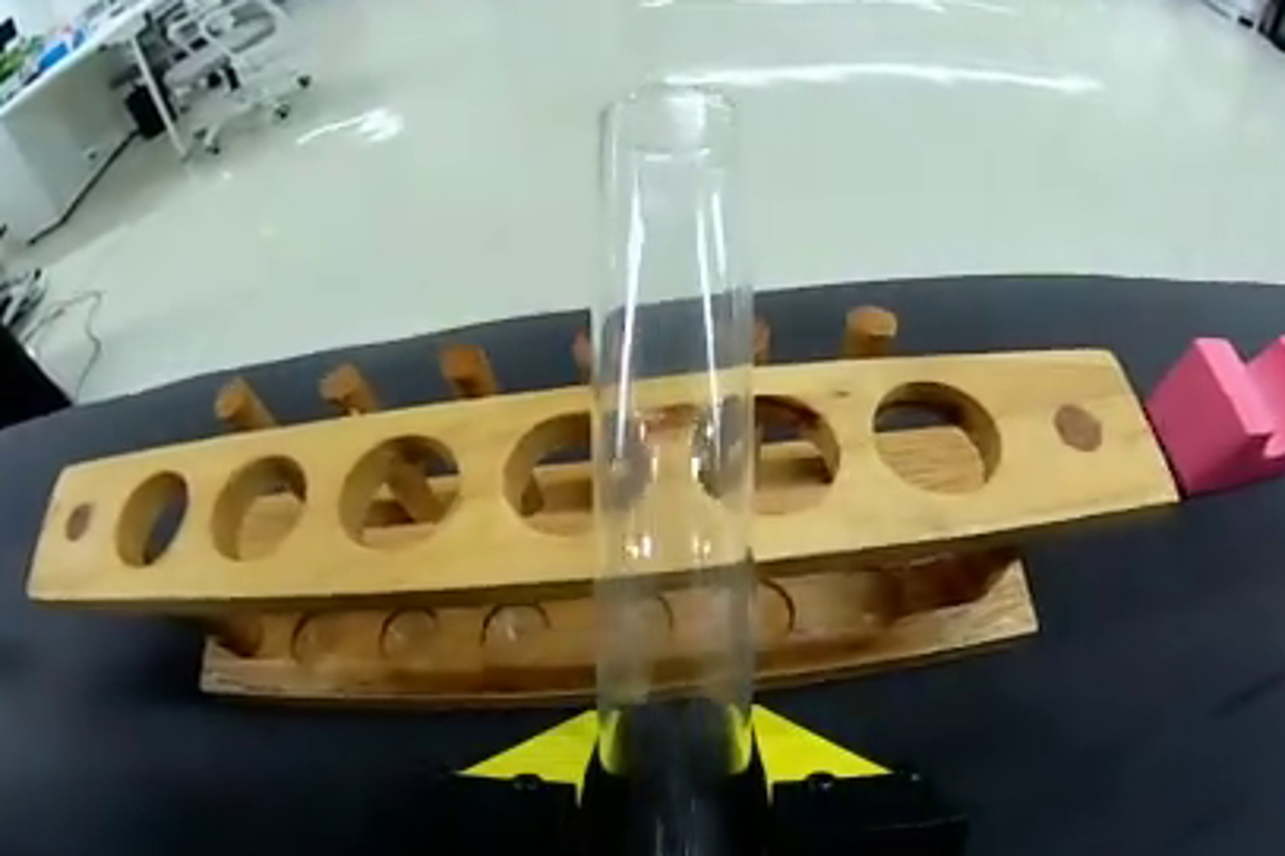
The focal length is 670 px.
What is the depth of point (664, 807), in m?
0.089
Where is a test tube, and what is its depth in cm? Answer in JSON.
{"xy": [677, 424], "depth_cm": 9.1}
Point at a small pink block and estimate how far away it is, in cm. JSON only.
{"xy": [1236, 418], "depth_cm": 16.3}
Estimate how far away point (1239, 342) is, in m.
0.230
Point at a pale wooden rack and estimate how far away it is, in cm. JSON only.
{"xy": [367, 557], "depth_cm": 9.6}
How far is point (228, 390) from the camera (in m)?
0.130
